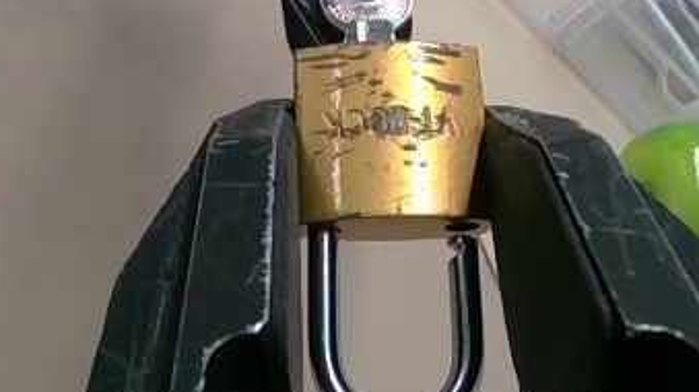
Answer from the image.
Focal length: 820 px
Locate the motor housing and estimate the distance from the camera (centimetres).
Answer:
I don't see the motor housing anywhere in the frame.
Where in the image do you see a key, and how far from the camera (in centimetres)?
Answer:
x=368, y=1, 11.6 centimetres
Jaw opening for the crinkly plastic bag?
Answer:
I'd need a view that shows the crinkly plastic bag, and this one doesn't.
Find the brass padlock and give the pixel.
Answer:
x=388, y=135
